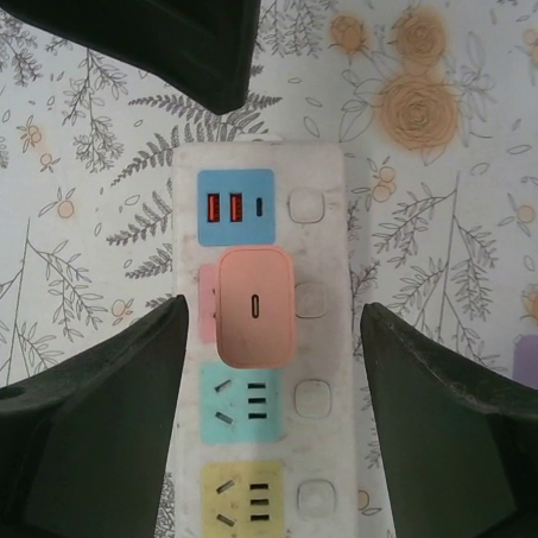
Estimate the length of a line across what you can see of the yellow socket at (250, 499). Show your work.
Real size: about 3.4 cm
Edges: (201, 499), (283, 499)
Size in the image = 283 - 201 = 82 px
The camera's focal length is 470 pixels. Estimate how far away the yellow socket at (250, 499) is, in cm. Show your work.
Distance = focal length * real size / size in the image = 470 * 3.4 / 82 = 19.5 cm
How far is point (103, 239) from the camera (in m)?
0.233
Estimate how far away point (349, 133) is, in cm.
24.5
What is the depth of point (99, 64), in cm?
24.2
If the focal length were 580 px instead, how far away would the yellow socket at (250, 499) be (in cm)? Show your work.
Distance = focal length * real size / size in the image = 580 * 3.4 / 82 = 24.0 cm
